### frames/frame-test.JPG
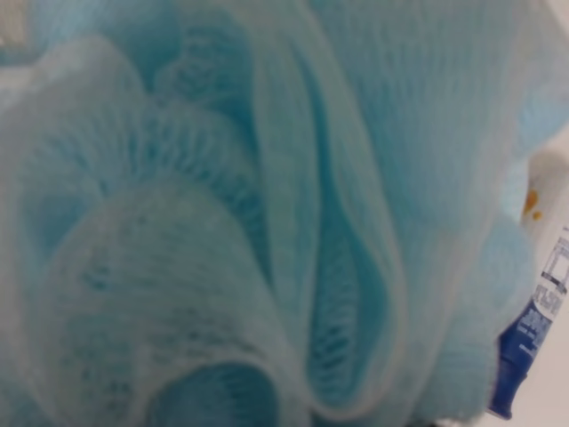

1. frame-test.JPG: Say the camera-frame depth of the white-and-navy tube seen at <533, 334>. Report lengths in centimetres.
35.3 cm
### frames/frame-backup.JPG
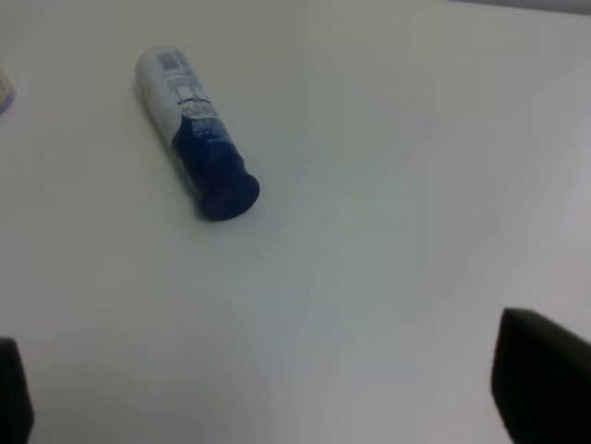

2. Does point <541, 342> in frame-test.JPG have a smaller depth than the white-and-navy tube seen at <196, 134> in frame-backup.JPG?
yep
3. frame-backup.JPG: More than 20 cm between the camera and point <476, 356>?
yep
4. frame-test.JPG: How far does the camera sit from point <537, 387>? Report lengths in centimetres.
39.6 cm
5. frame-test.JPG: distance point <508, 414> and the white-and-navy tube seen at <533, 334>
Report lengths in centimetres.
5.6 cm
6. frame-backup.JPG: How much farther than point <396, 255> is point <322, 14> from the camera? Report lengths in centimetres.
16.7 cm
